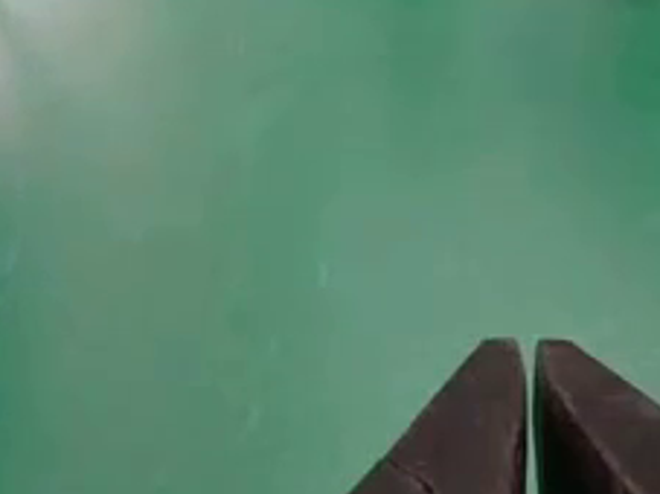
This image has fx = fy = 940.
<question>What's the z-distance of point x=97, y=233 from the camera in millimeters? Number only.</question>
<answer>293</answer>
<question>Point x=332, y=88 vs point x=649, y=483: is the first one nearer the camera? Reply YES or NO.</question>
<answer>NO</answer>
<question>Out of point x=391, y=239 and point x=36, y=100, which one is the farther away?</question>
<answer>point x=36, y=100</answer>
<question>Work out how far point x=388, y=382 is from the camera's viewpoint. (Unit: millimeters) Number only.</question>
<answer>237</answer>
<question>For this image, determine the depth of point x=452, y=50. (Unit: millimeters) Number only.</question>
<answer>306</answer>
<question>How much is the distance from point x=391, y=239 to point x=332, y=88 in millimeters? Number only.</question>
<answer>68</answer>
